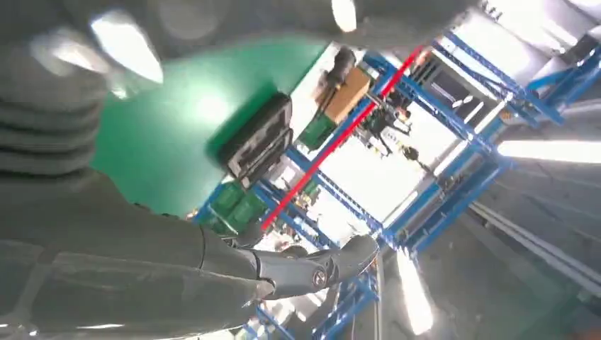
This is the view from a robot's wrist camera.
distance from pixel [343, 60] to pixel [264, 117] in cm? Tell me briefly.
Around 40.8 centimeters.
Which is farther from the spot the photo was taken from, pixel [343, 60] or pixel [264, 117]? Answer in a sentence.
Pixel [343, 60] is further.
